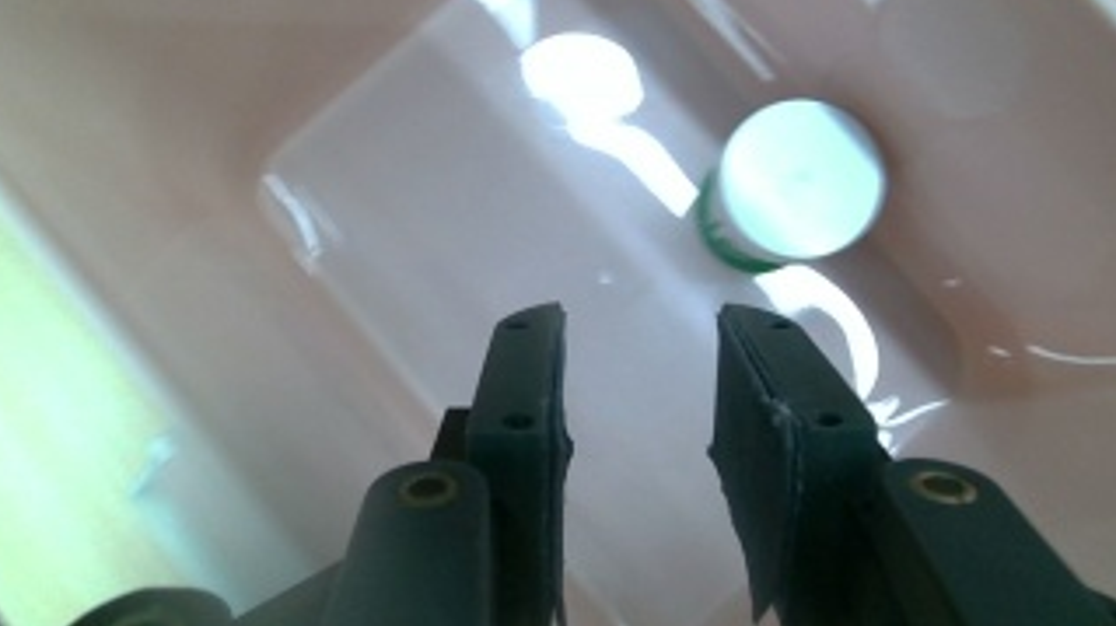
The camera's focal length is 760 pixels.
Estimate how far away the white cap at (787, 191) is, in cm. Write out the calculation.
Physical size: about 3.8 cm
Opposite edges: (758, 112), (812, 256)
Size in pixels = sqrt((812 - 758)^2 + (256 - 112)^2) = 154 px
Distance = focal length * physical size / size in pixels = 760 * 3.8 / 154 = 18.8 cm
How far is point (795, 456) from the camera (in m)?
0.077
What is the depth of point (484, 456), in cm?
7.6
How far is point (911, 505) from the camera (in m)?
0.066
